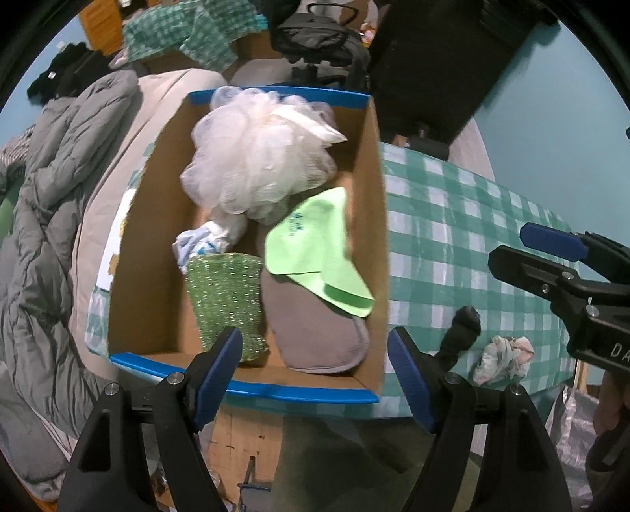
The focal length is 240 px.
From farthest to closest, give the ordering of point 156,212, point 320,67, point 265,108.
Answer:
point 320,67 > point 156,212 > point 265,108

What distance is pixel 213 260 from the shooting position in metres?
0.210

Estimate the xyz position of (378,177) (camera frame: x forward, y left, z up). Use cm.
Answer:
(20.3, -5.9, 7.9)

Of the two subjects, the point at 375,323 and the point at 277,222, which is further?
the point at 277,222

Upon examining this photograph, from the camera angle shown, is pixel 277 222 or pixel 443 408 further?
pixel 277 222

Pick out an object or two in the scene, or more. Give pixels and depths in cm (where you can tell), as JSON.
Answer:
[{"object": "lime cloth", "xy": [311, 248], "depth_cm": 21.9}, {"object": "crumpled floral cloth", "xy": [504, 358], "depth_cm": 23.1}, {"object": "white-and-blue cloth", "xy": [197, 246], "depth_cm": 23.6}, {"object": "white mesh bath pouf", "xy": [260, 158]}, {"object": "blue-edged cardboard box", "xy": [138, 252], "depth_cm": 18.9}, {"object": "black sock", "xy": [463, 329], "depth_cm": 24.7}]

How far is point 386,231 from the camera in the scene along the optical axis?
7.17 inches

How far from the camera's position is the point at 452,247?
0.308m

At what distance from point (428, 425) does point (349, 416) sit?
22.2 cm

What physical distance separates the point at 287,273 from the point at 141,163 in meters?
0.336

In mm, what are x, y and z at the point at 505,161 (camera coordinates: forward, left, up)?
(641, -735, 399)

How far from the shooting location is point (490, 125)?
69.4 cm

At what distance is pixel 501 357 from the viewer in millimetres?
234

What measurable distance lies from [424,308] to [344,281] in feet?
0.507

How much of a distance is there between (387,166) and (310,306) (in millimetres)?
245

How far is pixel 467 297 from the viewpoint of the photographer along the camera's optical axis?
0.291m

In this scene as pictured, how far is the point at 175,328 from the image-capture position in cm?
25.1

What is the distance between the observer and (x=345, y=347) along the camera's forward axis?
0.673 ft
